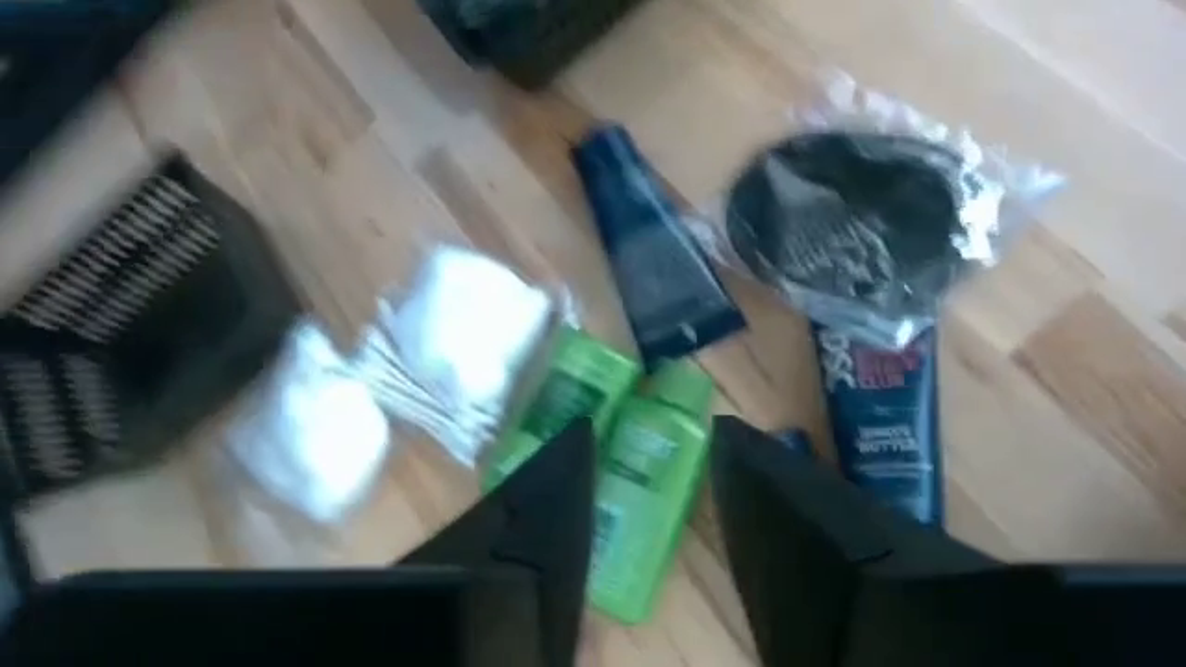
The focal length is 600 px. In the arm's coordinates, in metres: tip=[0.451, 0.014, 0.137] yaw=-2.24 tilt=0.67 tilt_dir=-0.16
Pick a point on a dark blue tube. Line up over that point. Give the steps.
Dark blue tube: at (879, 380)
Going straight down, the gripper lands at: (760, 454)
Gap right in the picture ~ 0.045 m
Gap up in the picture ~ 0.025 m
Picture right, in the arm's axes = (cos(yaw), sin(yaw)) = (cos(-2.24), sin(-2.24)) = (-0.620, -0.784)
Picture up, in the arm's axes = (-sin(yaw), cos(yaw)) = (0.784, -0.620)
Move = gap right * picture right + gap up * picture up = 0.045 * (-0.620, -0.784) + 0.025 * (0.784, -0.620) = (-0.008, -0.051) m
Goal = tip + move = (0.451, 0.014) + (-0.008, -0.051) = (0.443, -0.037) m
Length of the move = sqrt((-0.008)**2 + (-0.051)**2) = 0.052 m
Lined up before moving (within 0.02 m)? 0.052 >= 0.02, so no
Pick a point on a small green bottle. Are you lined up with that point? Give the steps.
Small green bottle: at (656, 447)
Going straight down, the gripper lands at: (760, 454)
Gap right in the picture ~ -0.035 m
Gap up in the picture ~ 0.003 m
Picture right, in the arm's axes = (cos(yaw), sin(yaw)) = (cos(-2.24), sin(-2.24)) = (-0.620, -0.784)
Picture up, in the arm's axes = (-sin(yaw), cos(yaw)) = (0.784, -0.620)
Move = gap right * picture right + gap up * picture up = -0.035 * (-0.620, -0.784) + 0.003 * (0.784, -0.620) = (0.024, 0.026) m
Goal = tip + move = (0.451, 0.014) + (0.024, 0.026) = (0.475, 0.040) m
Length of the move = sqrt(0.024**2 + 0.026**2) = 0.035 m
Lined up (within 0.02 m)? 0.035 >= 0.02, so no
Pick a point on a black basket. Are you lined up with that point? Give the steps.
Black basket: at (145, 330)
Going straight down, the gripper lands at: (760, 454)
Gap right in the picture ~ -0.341 m
Gap up in the picture ~ 0.070 m
Picture right, in the arm's axes = (cos(yaw), sin(yaw)) = (cos(-2.24), sin(-2.24)) = (-0.620, -0.784)
Picture up, in the arm's axes = (-sin(yaw), cos(yaw)) = (0.784, -0.620)
Move = gap right * picture right + gap up * picture up = -0.341 * (-0.620, -0.784) + 0.070 * (0.784, -0.620) = (0.266, 0.224) m
Goal = tip + move = (0.451, 0.014) + (0.266, 0.224) = (0.717, 0.238) m
Length of the move = sqrt(0.266**2 + 0.224**2) = 0.348 m
Lined up (within 0.02 m)? 0.348 >= 0.02, so no
